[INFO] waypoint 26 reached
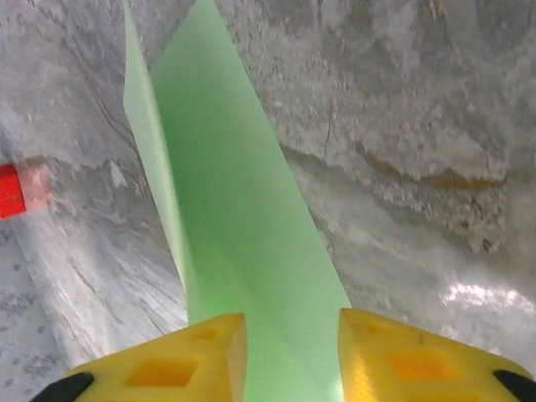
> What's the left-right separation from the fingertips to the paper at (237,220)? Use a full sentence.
In the left-right direction, the paper at (237,220) is displaced from the claw by 0.022 meters left.
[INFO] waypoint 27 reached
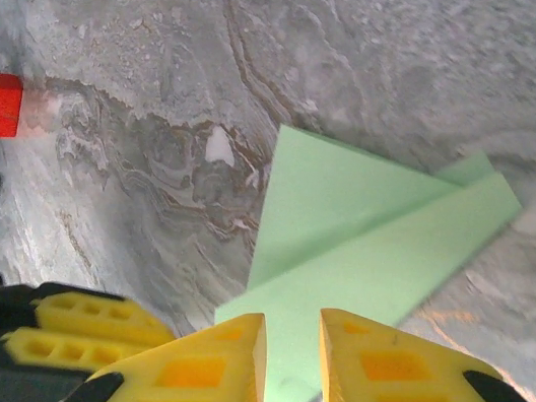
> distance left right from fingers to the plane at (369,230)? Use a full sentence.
Lining my fingers up with the plane at (369,230) takes a sideways move of 0.025 meters right.
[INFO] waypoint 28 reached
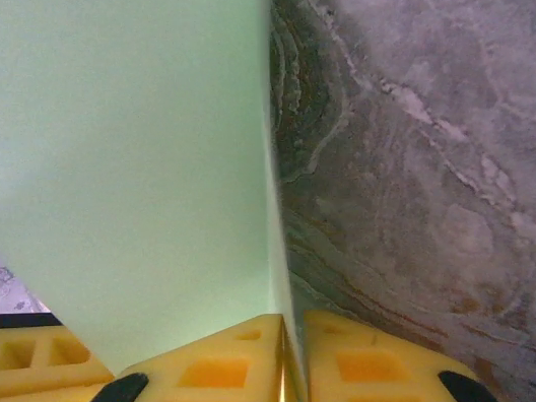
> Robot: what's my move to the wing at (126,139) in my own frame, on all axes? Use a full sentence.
To land the fingertips on the wing at (126,139), translate the gripper 0.039 meters left, 0.041 meters up and 0.019 meters forward.
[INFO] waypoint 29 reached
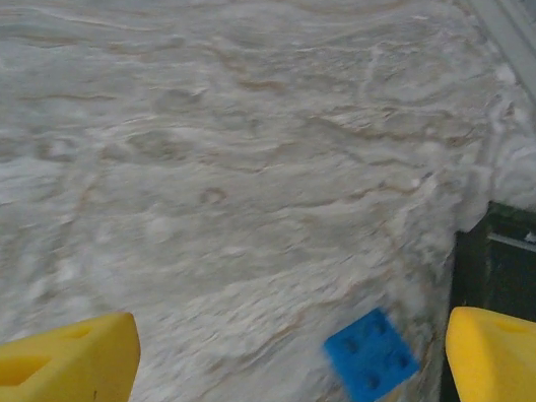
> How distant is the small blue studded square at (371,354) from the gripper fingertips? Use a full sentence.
Right now, the small blue studded square at (371,354) is 0.100 meters from the gripper tips.
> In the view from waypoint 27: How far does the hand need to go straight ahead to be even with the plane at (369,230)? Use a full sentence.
Only counting the approach direction, the plane at (369,230) is forward of the fingertip plane by 0.039 meters.
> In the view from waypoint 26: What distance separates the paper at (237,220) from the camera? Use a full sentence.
From where the picture was taken, the paper at (237,220) is about 0.166 meters away.
